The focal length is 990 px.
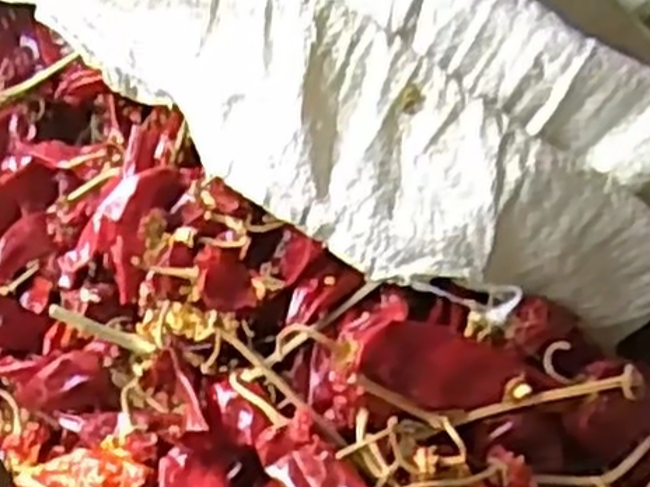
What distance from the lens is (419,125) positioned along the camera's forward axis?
436mm

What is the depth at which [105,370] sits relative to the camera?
0.480 metres

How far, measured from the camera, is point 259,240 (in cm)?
46.9

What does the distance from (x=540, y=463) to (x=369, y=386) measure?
97 millimetres

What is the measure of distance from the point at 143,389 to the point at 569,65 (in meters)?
0.249

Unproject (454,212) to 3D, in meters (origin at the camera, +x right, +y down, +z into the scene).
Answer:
(0.052, -0.013, 0.428)

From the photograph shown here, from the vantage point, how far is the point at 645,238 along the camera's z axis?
45.4 cm

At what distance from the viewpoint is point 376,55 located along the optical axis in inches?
17.46

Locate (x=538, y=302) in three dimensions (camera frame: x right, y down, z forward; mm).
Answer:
(90, 26, 449)

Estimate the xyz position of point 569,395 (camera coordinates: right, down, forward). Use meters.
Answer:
(0.101, 0.065, 0.441)

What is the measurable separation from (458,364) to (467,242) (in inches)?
2.01

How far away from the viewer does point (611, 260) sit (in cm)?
46.0

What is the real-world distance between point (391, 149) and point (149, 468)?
182 millimetres

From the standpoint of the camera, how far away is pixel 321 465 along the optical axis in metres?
0.416

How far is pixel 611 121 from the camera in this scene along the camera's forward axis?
0.465 metres

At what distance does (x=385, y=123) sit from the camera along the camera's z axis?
435 mm

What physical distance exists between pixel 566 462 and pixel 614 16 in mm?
248

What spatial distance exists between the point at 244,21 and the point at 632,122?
177 mm
